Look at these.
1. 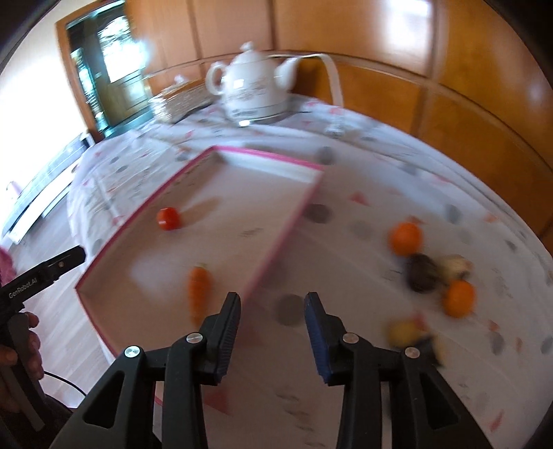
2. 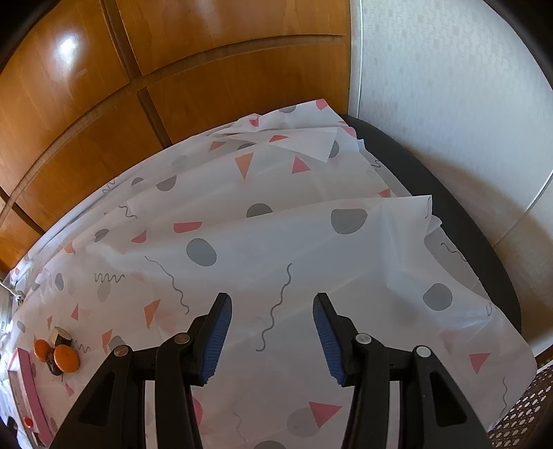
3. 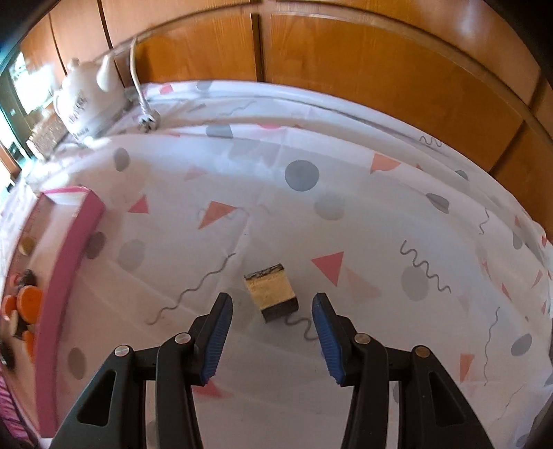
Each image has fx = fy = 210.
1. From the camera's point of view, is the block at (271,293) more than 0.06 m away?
Yes.
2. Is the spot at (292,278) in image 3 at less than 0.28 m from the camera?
Yes.
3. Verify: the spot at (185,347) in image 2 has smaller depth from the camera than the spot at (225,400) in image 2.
Yes.
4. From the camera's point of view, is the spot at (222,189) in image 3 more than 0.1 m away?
Yes.
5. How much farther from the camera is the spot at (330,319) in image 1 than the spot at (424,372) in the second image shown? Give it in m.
0.039 m.
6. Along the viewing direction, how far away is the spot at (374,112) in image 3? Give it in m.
0.215 m.
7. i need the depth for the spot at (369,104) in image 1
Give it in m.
0.350 m.
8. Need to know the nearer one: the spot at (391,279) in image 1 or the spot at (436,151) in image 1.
The spot at (391,279) in image 1.
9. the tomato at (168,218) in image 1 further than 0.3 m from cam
No.
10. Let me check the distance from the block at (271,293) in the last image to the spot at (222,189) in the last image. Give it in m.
0.115 m.
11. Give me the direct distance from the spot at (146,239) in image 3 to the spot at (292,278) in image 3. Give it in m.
0.131 m.
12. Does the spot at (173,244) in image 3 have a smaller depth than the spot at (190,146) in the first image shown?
Yes.
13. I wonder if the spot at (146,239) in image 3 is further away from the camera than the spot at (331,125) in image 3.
No.
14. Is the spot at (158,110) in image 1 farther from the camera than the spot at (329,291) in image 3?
Yes.
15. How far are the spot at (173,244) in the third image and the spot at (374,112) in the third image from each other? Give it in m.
0.278 m.
